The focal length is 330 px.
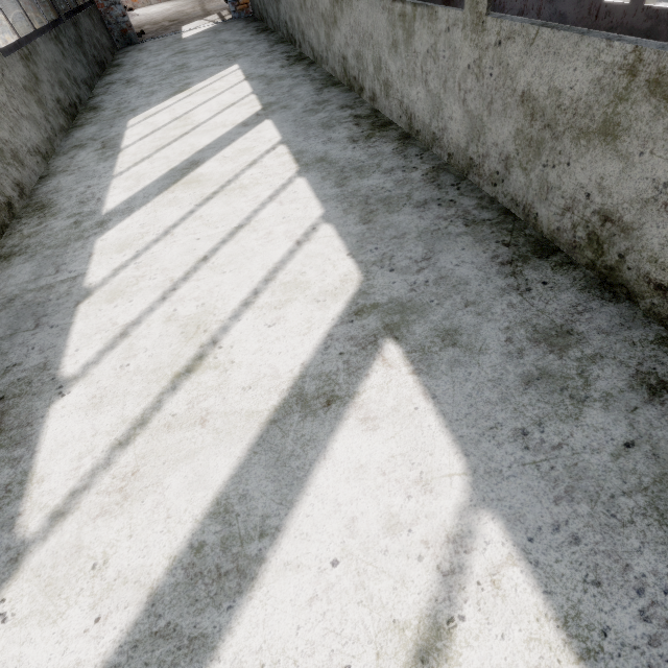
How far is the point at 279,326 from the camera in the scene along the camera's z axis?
1656 mm

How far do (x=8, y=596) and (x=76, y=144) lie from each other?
465 centimetres

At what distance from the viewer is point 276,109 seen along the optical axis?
3.70 metres

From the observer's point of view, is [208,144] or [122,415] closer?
[122,415]

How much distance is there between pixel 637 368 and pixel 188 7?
16.8m

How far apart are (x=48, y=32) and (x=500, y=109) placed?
6547mm

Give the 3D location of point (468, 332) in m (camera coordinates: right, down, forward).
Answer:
(0.59, -0.01, 1.47)

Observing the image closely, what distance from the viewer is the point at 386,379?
54.4 inches

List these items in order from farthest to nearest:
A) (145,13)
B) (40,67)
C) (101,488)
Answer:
(145,13), (40,67), (101,488)

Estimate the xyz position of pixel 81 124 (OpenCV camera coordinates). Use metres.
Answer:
(-3.35, -2.78, 4.44)

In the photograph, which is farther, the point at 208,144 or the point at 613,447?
the point at 208,144

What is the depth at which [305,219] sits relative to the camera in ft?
7.29

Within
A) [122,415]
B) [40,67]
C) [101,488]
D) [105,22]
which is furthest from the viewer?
[105,22]

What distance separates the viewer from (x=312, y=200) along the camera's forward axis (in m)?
2.36

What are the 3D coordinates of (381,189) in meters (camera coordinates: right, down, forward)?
(0.33, -1.00, 2.32)

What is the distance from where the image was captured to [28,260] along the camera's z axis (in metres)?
2.41

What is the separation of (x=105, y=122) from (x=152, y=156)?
1784 mm

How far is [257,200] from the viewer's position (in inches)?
97.3

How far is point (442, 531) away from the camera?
3.36 feet

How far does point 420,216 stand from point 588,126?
864 mm

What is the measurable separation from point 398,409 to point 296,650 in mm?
769

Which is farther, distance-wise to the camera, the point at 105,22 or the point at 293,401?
the point at 105,22

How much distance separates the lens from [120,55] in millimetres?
7480
